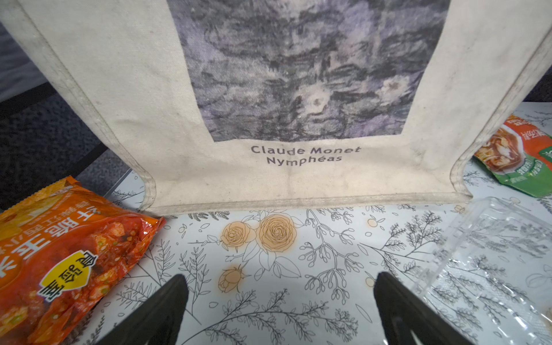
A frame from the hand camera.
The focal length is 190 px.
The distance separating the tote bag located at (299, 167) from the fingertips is 119 millimetres.
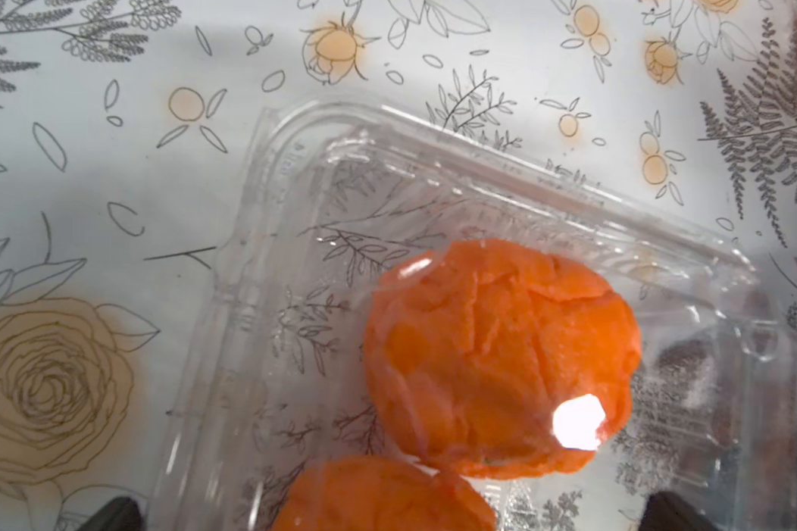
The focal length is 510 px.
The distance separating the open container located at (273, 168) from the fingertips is 93 millimetres.
